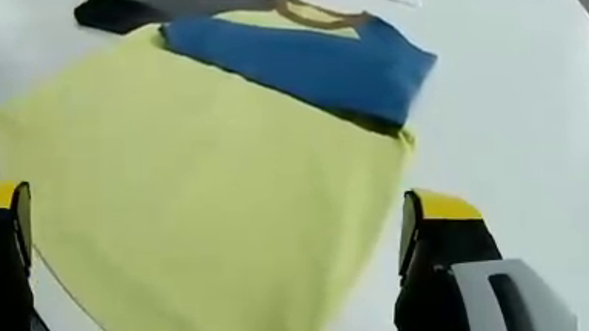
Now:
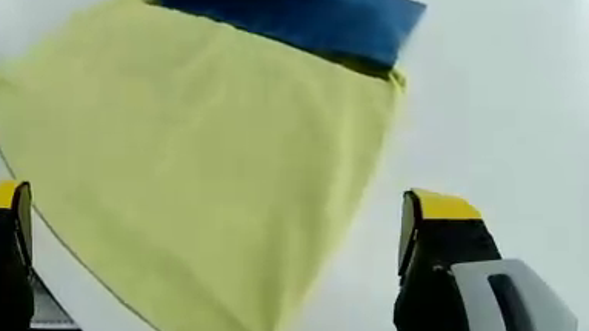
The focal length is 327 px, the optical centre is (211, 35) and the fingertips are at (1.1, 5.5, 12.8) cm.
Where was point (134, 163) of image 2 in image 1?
[140, 215]
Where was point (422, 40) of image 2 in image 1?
[432, 93]
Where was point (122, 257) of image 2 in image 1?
[126, 308]
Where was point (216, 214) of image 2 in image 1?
[222, 271]
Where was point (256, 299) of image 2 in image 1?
out of view
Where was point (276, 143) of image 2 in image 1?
[283, 203]
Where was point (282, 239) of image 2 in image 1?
[286, 301]
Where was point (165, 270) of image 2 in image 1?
[170, 323]
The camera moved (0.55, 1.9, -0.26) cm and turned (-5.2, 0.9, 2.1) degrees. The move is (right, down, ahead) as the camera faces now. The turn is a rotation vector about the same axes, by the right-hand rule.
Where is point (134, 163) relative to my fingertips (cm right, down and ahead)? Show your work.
In image 1: (140, 215)
Lens distortion: too large to triangulate
Depth by eye ≈ 19.9 cm
Right of the camera ≈ -5.1 cm
Down from the camera ≈ 8.4 cm
From the fingertips = (right, down, depth) - fingertips = (-5.1, 8.4, 19.9) - (1.1, 5.5, 12.8) = (-6.2, 2.9, 7.1) cm
Between the fingers? no
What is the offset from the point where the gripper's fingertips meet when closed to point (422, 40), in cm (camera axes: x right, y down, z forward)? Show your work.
In image 1: (432, 93)
Lens distortion: too large to triangulate
Depth by eye ≈ 26.4 cm
Right of the camera ≈ 20.0 cm
Down from the camera ≈ 0.5 cm
From the fingertips = (right, down, depth) - fingertips = (20.0, 0.5, 26.4) - (1.1, 5.5, 12.8) = (18.9, -5.0, 13.6) cm
Between the fingers? no
